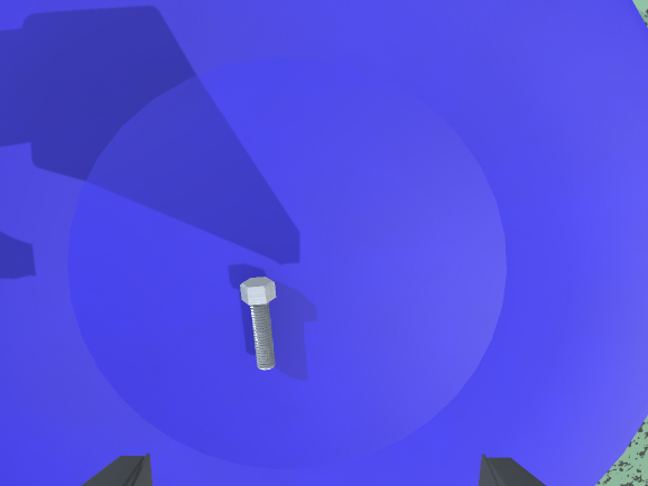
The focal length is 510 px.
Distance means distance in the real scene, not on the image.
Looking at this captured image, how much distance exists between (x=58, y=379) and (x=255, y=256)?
0.08m

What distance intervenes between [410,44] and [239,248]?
79 mm

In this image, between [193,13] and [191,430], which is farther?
[191,430]

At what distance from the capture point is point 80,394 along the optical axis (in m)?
0.17

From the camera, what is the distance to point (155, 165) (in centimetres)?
15.2

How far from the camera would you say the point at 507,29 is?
13.7 centimetres

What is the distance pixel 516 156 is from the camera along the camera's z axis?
0.500 ft

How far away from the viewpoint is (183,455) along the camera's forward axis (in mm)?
181

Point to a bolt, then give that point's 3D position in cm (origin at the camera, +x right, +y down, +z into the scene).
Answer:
[260,317], at (-2.0, 2.3, 16.0)

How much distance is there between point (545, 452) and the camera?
17.5 cm

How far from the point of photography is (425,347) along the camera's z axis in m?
0.17

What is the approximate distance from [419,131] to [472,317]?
2.54 inches

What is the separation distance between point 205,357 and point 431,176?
94mm

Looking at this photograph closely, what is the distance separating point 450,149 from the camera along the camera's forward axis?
154mm

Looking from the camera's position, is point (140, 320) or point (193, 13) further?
point (140, 320)

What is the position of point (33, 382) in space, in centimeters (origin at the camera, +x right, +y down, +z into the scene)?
(-9.3, 4.5, 16.5)

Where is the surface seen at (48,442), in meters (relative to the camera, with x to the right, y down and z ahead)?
(-0.090, 0.066, 0.169)

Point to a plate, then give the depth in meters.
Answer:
(338,173), 0.155 meters
